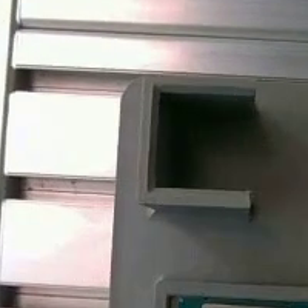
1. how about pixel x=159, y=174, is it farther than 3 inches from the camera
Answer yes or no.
Yes
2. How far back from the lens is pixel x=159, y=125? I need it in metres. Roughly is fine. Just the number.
0.18
